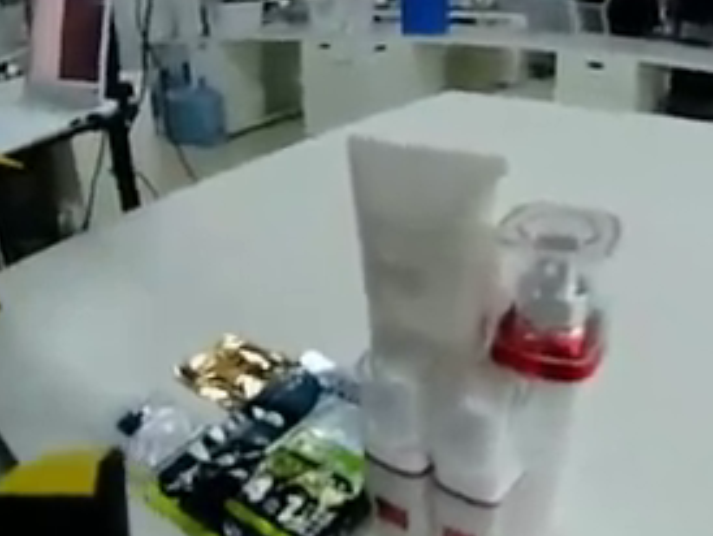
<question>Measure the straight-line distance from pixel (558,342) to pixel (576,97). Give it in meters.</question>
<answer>2.34</answer>
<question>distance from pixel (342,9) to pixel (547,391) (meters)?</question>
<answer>3.24</answer>
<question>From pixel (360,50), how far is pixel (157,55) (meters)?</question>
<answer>1.95</answer>
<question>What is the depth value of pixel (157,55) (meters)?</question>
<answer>3.83</answer>
